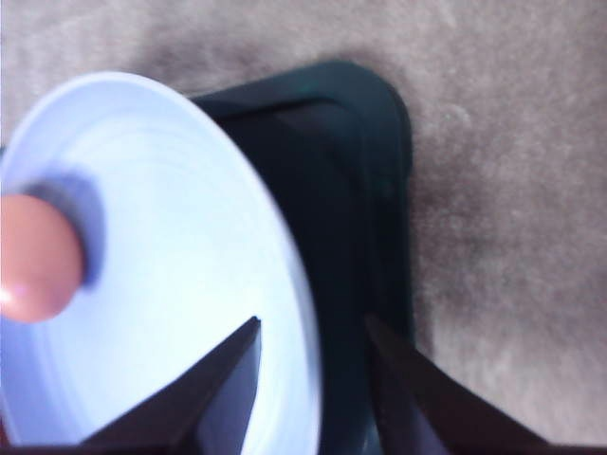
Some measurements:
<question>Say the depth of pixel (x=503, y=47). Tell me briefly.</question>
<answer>Pixel (x=503, y=47) sits 4.4 in from the camera.</answer>
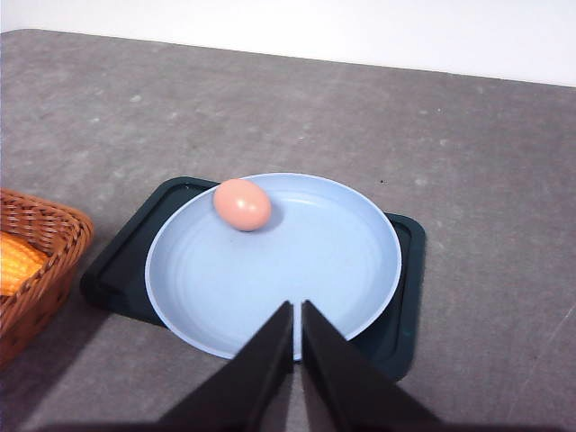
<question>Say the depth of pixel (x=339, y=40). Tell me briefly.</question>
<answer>Pixel (x=339, y=40) sits 25.4 in from the camera.</answer>
